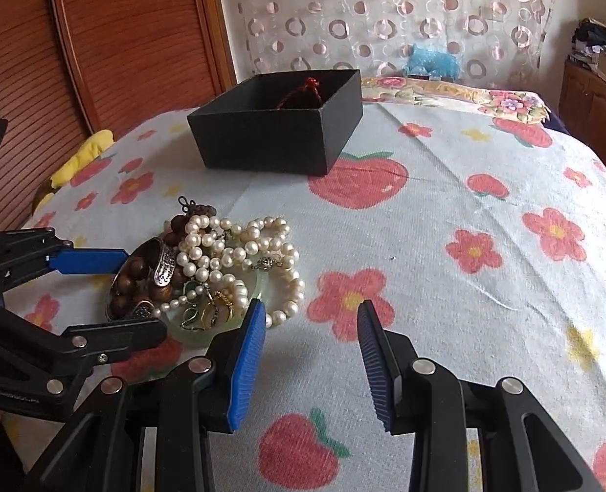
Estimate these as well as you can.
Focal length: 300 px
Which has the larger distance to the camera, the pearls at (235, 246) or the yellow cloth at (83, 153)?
yellow cloth
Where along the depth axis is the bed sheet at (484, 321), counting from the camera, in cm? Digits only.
12.8
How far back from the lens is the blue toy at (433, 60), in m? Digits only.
1.566
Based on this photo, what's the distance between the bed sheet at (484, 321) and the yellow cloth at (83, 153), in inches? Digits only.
30.7
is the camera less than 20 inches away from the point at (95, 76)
nope
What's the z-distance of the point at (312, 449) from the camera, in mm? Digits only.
103
